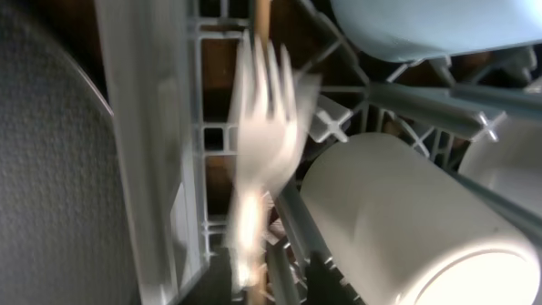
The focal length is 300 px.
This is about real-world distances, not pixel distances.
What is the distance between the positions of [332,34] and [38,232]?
0.680ft

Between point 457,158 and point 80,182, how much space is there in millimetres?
233

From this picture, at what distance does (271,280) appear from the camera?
0.564 feet

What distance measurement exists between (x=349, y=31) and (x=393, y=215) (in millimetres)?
86

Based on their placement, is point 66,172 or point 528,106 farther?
point 66,172

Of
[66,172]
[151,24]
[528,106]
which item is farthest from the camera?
[66,172]

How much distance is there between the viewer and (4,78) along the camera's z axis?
5.82 inches

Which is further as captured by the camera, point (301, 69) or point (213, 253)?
point (213, 253)

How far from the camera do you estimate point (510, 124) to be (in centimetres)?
17.5

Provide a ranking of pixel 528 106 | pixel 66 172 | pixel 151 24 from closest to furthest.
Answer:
pixel 151 24 < pixel 528 106 < pixel 66 172

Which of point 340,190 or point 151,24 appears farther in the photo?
point 340,190

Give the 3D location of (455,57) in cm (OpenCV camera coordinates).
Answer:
(10.7, -5.5, 17.4)

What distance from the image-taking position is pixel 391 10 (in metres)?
0.106

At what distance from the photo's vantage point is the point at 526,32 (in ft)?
0.262

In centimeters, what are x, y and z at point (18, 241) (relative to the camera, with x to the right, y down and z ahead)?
(-15.6, 5.5, 17.7)

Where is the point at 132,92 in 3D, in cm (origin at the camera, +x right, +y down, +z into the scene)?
(-3.3, -1.4, 6.9)

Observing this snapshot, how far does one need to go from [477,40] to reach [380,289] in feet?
0.281

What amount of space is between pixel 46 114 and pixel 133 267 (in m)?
0.109

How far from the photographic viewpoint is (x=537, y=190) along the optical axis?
16.7 cm

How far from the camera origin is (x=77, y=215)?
0.178 meters

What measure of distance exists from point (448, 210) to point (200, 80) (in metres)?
0.124

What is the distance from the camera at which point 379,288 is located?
3.98 inches

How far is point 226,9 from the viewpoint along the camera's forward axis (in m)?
0.142
